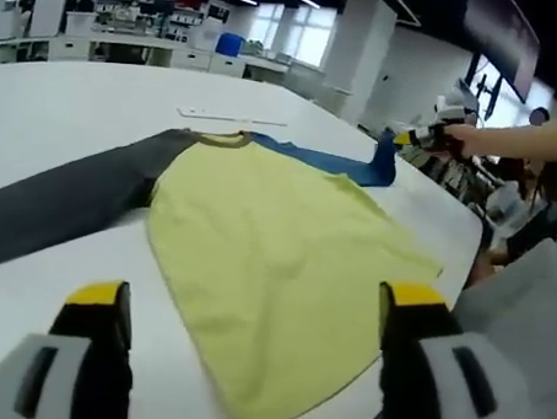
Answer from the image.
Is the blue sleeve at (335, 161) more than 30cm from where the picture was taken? yes
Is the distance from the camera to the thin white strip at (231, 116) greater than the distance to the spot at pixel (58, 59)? no
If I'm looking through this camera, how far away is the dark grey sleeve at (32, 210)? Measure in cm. Roughly 17.2cm.
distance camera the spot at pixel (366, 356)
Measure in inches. Its depth is about 7.8in.
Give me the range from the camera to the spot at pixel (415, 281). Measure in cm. The camera is 30.9cm from the spot at pixel (415, 281).
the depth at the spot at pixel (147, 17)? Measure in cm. 418.5cm from the camera.
